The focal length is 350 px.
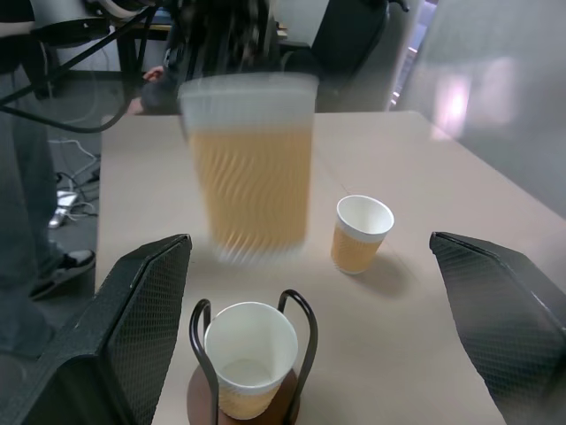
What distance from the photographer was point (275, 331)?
30.0cm

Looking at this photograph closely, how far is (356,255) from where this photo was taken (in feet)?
1.453

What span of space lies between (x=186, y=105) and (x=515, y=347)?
142 millimetres

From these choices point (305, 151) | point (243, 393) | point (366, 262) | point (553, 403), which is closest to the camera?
point (553, 403)

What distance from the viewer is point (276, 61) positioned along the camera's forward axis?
0.198 m

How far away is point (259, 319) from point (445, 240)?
0.230m

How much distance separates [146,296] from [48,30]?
1.005ft

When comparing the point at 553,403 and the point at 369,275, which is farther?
the point at 369,275

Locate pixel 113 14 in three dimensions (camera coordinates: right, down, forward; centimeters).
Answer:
(-12.7, -15.3, 26.7)

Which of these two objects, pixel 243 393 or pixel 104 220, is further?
pixel 104 220

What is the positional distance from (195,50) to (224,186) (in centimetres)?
8.3

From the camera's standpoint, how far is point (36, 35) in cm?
28.4

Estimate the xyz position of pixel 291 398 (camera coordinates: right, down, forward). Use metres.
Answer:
(0.012, 0.169, 0.315)

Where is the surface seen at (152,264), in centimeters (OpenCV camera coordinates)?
(-2.7, 1.1, 7.6)

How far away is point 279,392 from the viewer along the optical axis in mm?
320

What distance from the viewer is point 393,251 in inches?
19.83

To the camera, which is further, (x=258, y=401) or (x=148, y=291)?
(x=258, y=401)

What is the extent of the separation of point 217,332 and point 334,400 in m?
0.134

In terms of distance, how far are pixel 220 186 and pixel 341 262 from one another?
325mm

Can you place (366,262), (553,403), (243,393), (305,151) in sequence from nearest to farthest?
(553,403) < (305,151) < (243,393) < (366,262)

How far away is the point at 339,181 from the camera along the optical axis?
630 mm

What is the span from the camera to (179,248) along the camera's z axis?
0.307 ft

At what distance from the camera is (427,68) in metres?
1.103
